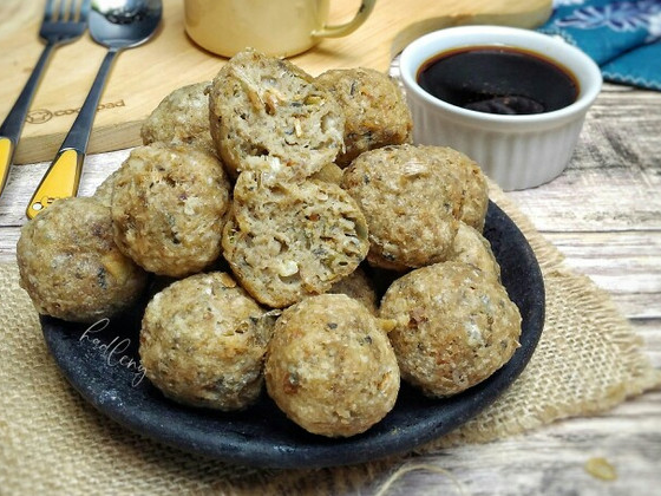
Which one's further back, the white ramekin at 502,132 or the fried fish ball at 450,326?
white ramekin
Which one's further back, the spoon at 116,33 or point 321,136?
spoon at 116,33
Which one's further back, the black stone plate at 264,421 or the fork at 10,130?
fork
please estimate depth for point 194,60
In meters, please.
0.606
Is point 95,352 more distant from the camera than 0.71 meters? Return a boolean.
false
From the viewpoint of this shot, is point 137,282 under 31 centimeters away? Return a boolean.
false
